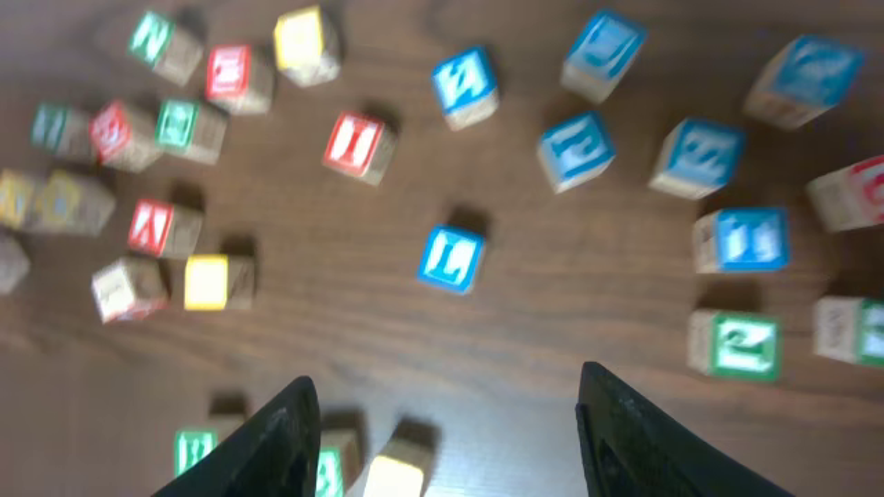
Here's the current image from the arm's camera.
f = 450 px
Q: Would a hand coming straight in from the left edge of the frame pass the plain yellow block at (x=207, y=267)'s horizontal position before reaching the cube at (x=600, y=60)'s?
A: yes
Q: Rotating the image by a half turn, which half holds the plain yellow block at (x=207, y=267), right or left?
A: right
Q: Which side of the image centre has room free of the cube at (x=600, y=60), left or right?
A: left
